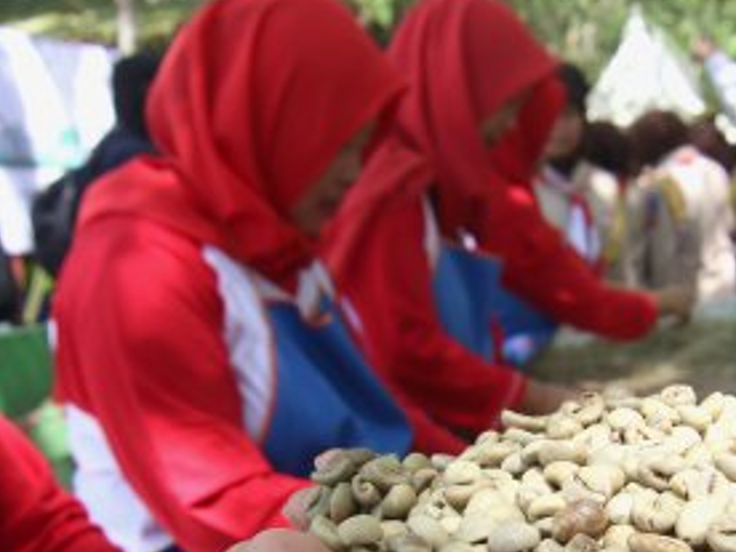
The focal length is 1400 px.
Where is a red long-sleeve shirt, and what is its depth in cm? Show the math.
Location: (172, 385)
Edges: (81, 230), (262, 529)
Span in pixels = √((262 - 81)² + (529 - 230)²) = 350 px
True span ≈ 40.5 cm
Distance from the camera = focal length · true span / span in pixels = 1400 · 40.5 / 350 = 162.0 cm
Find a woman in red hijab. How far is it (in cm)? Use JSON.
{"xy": [225, 289], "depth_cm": 172.5}
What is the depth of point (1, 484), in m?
1.316
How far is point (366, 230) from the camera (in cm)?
243.3
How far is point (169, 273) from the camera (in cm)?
165.8
